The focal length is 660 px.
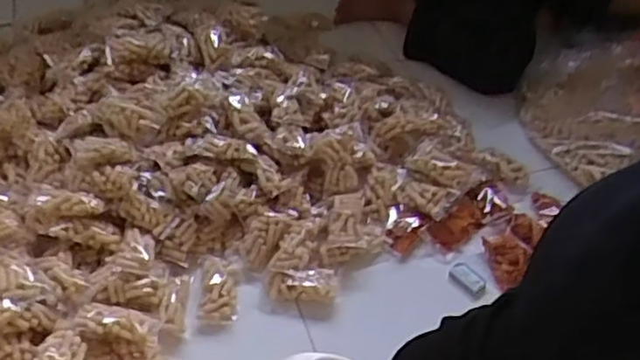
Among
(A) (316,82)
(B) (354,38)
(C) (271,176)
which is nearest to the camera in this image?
(C) (271,176)

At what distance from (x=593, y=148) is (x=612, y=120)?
7.7 centimetres

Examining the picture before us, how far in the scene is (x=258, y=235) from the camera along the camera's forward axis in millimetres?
1007

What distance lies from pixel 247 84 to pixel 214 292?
1.268 feet

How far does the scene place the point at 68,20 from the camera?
53.60 inches

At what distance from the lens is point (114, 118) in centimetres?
103.5

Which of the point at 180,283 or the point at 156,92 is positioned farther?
the point at 156,92

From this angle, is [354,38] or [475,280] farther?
[354,38]

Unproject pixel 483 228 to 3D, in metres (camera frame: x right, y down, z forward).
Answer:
(0.264, 0.078, 1.065)

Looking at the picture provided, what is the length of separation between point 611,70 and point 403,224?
0.511 metres

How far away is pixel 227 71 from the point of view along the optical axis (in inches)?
45.43

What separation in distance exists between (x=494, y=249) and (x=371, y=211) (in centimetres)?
20.7

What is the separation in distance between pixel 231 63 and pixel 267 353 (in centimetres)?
51.9

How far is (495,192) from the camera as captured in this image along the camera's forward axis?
1.121m

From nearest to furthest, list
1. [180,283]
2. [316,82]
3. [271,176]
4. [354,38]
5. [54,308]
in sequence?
[54,308]
[180,283]
[271,176]
[316,82]
[354,38]

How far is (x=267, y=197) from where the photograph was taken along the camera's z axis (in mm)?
1055

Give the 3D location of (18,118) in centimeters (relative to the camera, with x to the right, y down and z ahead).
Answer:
(-50.4, -10.3, 110.4)

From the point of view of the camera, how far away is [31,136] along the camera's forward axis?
109.8 cm

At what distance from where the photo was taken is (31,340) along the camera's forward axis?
0.857 metres

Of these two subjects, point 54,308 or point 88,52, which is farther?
point 88,52

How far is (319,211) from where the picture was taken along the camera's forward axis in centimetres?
105.2

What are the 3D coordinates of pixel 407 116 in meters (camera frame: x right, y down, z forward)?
(0.159, -0.115, 1.196)

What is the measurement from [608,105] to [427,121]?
1.188 ft
